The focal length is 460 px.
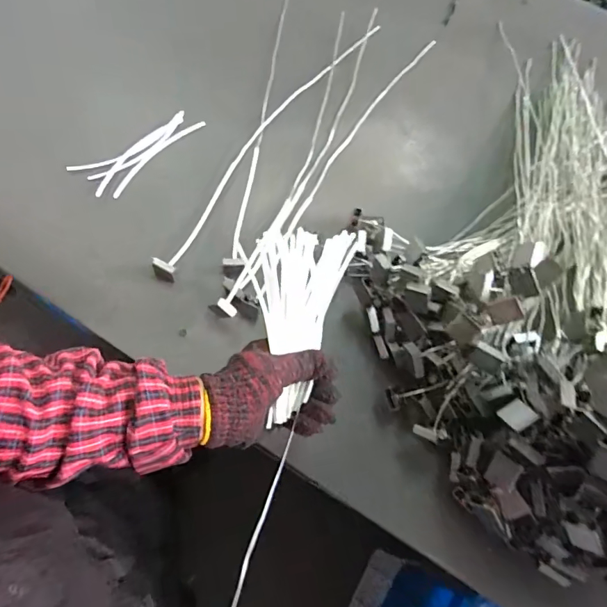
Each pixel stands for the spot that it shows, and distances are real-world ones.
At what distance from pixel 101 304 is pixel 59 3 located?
63.1 cm

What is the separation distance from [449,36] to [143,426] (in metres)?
0.880

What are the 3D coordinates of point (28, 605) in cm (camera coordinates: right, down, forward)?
(-14.0, 15.4, 22.1)

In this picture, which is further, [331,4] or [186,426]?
[331,4]

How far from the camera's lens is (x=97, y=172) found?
0.665 metres

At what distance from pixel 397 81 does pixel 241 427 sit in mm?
668

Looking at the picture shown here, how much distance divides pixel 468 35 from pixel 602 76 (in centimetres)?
25.7

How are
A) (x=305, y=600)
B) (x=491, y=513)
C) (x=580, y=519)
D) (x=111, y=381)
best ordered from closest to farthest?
1. (x=111, y=381)
2. (x=580, y=519)
3. (x=491, y=513)
4. (x=305, y=600)

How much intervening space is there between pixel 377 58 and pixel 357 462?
679 mm

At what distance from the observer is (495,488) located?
481 millimetres

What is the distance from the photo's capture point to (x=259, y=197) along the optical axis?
67.9 centimetres

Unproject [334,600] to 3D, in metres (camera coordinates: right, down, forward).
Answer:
(0.068, 0.671, 1.032)

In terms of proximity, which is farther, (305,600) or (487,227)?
(305,600)

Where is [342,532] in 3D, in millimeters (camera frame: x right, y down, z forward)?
(90, 553, 1107)

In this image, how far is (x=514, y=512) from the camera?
477 millimetres

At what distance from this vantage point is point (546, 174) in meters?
0.750

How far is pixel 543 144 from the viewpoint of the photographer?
0.771 m

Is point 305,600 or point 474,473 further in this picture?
point 305,600

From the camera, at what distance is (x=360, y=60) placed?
2.697 ft

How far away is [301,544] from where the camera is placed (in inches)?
43.29

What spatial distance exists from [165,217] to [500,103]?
0.604m

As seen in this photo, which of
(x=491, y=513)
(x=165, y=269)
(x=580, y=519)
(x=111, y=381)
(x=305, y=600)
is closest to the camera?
(x=111, y=381)

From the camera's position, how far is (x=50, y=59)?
881 mm
